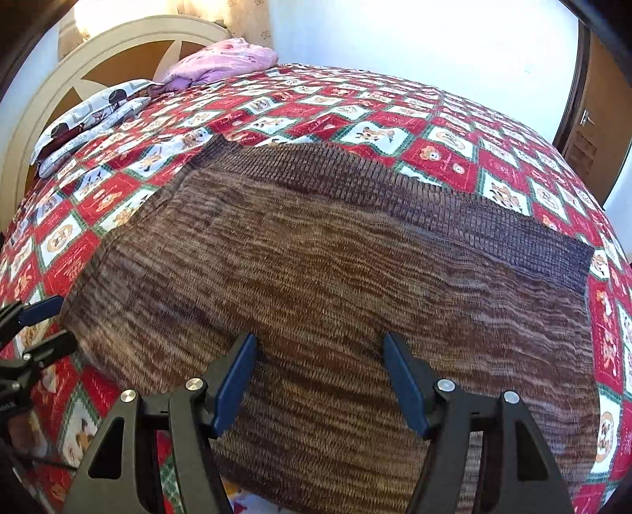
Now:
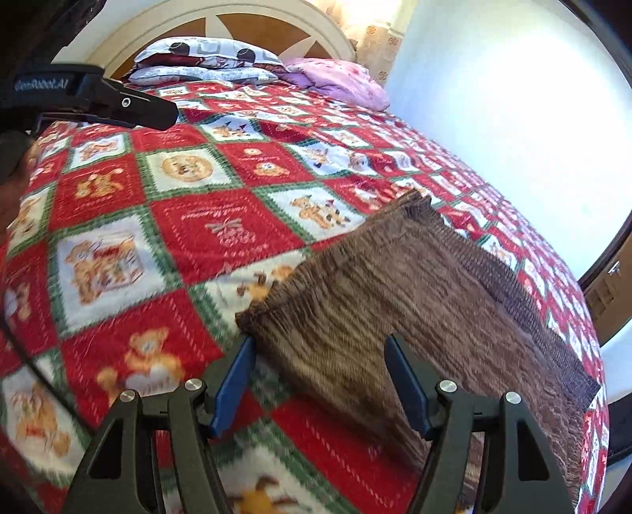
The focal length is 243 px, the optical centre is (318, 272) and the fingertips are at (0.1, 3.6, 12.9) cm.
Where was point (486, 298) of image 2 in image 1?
[284, 198]
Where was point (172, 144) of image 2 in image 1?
[53, 226]
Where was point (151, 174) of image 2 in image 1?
[42, 258]
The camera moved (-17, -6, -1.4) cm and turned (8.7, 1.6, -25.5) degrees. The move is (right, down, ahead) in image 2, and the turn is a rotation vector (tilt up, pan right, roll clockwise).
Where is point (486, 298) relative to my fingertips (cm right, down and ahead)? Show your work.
Same point in image 1: (284, 198)
Lens distortion: too large to triangulate
Estimated depth ≈ 19.3 cm
Right of the camera ≈ 16.3 cm
Down from the camera ≈ 2.5 cm
From the fingertips = (right, down, depth) − fingertips = (16.3, 2.5, 19.3) − (0.1, 3.6, 12.9) = (16.2, -1.1, 6.4) cm
Between the fingers? no
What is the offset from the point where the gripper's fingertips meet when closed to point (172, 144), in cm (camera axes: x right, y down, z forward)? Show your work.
Same point in image 1: (53, 226)
Lens distortion: too large to triangulate
Estimated depth ≈ 21.1 cm
Right of the camera ≈ -16.6 cm
Down from the camera ≈ -14.4 cm
From the fingertips = (right, down, depth) − fingertips = (-16.6, -14.4, 21.1) − (0.1, 3.6, 12.9) = (-16.7, -18.0, 8.2) cm
Between the fingers? no
